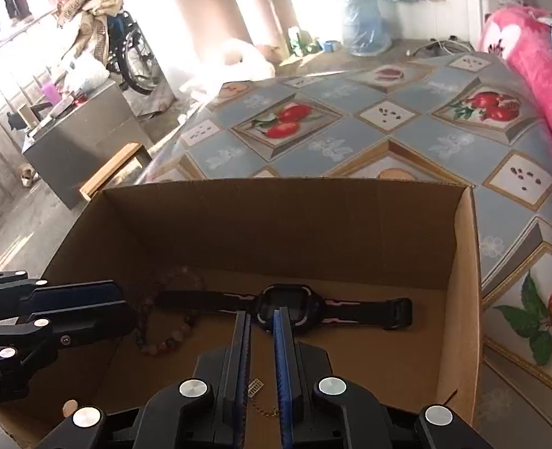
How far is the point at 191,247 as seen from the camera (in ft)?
0.956

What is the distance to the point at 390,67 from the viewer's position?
498 mm

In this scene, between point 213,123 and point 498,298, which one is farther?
point 213,123

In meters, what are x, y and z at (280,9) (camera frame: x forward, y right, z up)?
(1.795, 0.040, 1.314)

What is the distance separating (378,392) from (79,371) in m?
0.236

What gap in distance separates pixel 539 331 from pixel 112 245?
1.133ft

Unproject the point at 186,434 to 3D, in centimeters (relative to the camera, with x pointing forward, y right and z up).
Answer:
(6.3, -1.9, -4.5)

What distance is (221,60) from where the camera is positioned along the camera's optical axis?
173.8 centimetres

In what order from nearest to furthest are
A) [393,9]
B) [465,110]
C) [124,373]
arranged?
[124,373] → [465,110] → [393,9]

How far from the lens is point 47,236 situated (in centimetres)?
145.3

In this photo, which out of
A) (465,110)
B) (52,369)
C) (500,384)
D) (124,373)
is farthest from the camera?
(465,110)

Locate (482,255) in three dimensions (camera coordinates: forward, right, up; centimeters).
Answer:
(24.1, 16.8, -2.3)

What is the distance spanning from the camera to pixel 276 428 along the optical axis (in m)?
0.202

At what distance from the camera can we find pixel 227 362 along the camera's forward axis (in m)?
0.090

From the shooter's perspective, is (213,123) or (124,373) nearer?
(124,373)

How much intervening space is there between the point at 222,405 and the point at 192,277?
0.240 metres

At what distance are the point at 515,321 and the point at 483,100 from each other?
0.309 meters

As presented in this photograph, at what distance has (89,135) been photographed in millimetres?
1351

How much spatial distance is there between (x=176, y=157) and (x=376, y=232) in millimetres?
353

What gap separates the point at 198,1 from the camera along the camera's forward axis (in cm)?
158.8

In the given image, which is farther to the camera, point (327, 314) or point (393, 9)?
point (393, 9)

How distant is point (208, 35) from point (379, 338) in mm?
1935

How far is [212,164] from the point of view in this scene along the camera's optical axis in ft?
1.437
